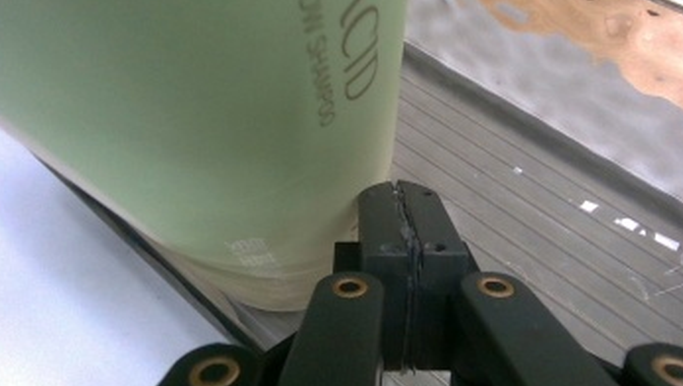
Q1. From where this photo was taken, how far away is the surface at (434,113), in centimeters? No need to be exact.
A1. Approximately 20 cm.

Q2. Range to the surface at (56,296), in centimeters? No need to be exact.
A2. 18 cm or so.

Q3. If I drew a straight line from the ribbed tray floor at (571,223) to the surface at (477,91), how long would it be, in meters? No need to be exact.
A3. That's roughly 0.08 m.

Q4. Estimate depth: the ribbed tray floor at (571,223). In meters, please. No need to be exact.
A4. It's roughly 0.17 m from the lens.

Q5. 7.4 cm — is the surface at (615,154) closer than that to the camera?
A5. No

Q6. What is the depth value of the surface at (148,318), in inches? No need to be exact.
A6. Roughly 7 in.

